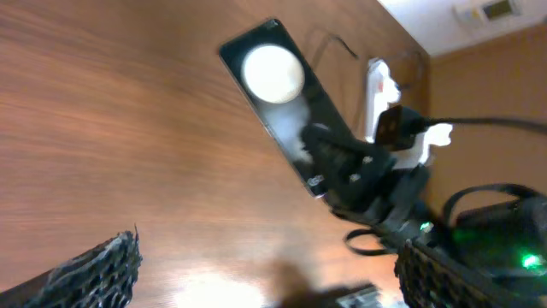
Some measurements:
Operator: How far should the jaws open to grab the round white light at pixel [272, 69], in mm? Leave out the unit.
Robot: 56
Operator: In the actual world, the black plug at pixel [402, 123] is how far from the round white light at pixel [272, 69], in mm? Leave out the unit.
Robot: 139
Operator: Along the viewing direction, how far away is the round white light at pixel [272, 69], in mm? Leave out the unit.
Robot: 250
